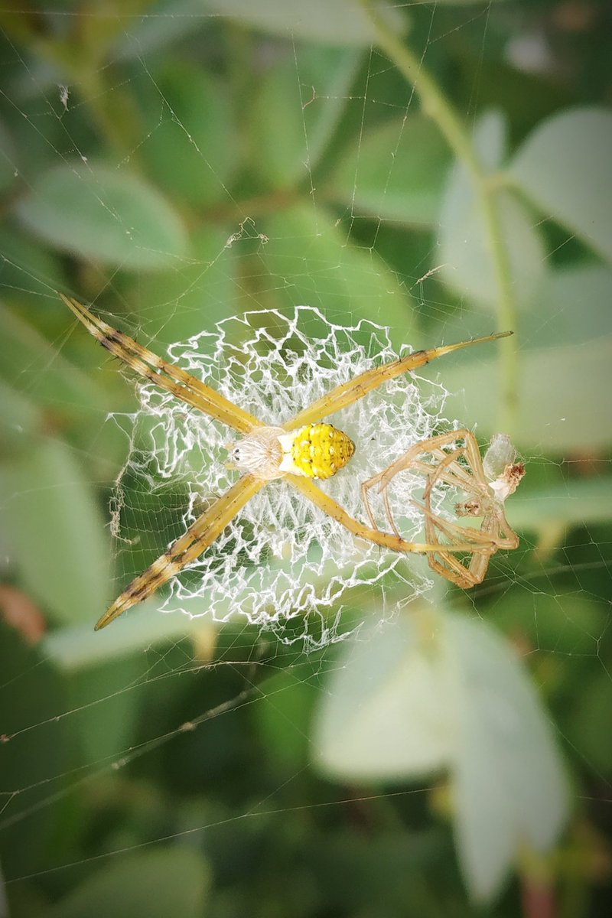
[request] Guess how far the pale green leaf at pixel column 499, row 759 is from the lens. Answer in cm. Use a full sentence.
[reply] The depth at the pale green leaf at pixel column 499, row 759 is 3.8 cm.
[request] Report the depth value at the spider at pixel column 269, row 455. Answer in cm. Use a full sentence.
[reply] Seen from the camera, the spider at pixel column 269, row 455 lies at a depth of 3.7 cm.
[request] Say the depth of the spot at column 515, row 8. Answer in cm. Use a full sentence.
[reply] The depth of the spot at column 515, row 8 is 3.4 cm.
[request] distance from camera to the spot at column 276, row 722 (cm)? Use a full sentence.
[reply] Along the camera's viewing axis, the spot at column 276, row 722 is 3.7 cm out.
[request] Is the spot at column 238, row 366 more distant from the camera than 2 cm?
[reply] Yep.
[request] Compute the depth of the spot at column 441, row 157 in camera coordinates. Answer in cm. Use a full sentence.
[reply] From the look of it, the spot at column 441, row 157 is 3.4 cm from the camera.
